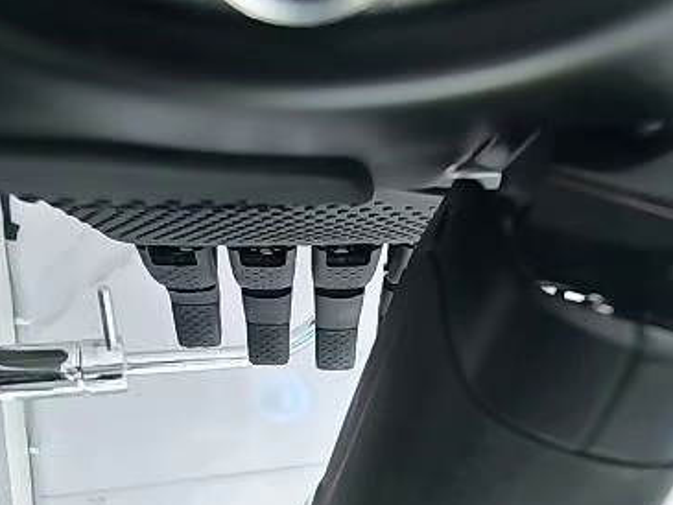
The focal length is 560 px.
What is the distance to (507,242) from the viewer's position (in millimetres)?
66

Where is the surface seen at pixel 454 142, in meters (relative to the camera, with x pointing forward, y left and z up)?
(0.066, -0.013, 0.012)

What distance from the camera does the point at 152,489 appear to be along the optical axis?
0.514 metres

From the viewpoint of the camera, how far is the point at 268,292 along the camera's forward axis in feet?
0.532

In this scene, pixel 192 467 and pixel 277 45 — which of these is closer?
pixel 277 45

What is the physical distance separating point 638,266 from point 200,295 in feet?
0.339

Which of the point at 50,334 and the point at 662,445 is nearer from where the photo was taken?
the point at 662,445

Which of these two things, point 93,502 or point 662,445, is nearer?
point 662,445

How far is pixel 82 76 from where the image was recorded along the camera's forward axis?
5.7 cm

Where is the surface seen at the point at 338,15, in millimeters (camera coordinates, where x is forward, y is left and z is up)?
(56, 0, 22)

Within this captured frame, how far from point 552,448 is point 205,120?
0.177 ft

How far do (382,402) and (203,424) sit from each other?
0.502 metres

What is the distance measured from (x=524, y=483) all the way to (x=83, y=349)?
390 millimetres

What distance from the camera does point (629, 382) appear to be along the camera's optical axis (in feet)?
0.198

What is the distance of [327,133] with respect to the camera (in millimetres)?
64

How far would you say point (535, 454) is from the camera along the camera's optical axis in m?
0.064

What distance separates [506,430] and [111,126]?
2.22 inches

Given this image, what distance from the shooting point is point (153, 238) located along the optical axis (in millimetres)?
102

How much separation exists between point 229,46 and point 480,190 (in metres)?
0.034

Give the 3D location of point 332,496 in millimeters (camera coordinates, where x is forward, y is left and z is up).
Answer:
(82, 1, -38)

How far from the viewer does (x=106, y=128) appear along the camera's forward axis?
0.063m
